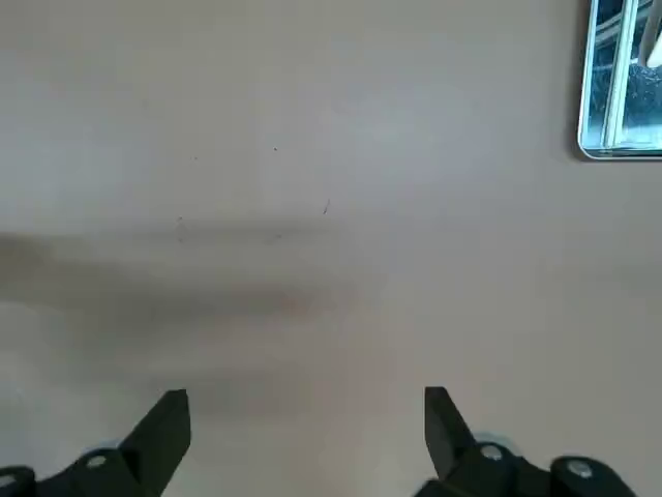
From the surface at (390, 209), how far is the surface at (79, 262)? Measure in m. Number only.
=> 0.422
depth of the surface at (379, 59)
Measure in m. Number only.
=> 0.486
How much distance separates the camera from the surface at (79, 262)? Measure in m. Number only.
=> 0.536
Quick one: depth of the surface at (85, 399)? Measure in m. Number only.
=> 0.571
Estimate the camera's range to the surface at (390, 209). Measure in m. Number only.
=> 0.518
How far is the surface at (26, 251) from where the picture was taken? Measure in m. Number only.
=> 0.534
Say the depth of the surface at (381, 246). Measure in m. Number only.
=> 0.526
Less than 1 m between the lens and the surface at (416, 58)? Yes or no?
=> Yes.
